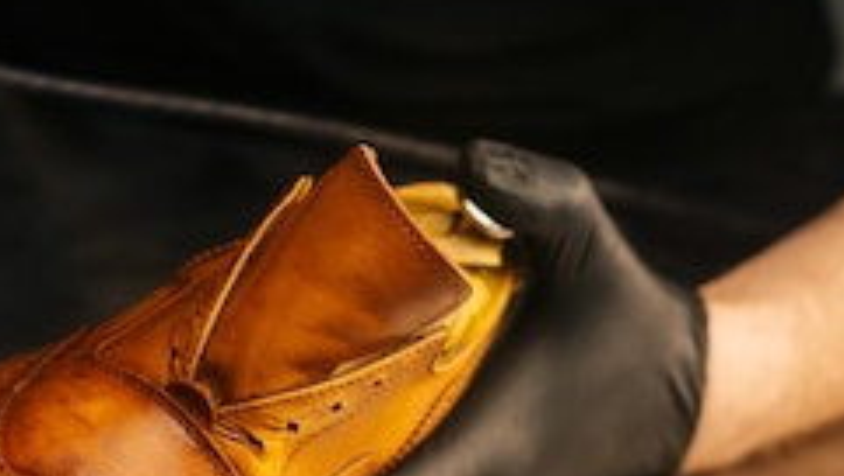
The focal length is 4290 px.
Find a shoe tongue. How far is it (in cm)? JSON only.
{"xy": [327, 288], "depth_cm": 107.2}
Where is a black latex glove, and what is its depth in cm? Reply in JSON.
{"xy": [537, 383], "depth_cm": 115.7}
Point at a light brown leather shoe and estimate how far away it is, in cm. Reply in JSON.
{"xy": [145, 470], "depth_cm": 105.8}
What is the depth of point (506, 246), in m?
1.154
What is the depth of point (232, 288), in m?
1.083
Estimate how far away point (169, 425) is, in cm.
106.7
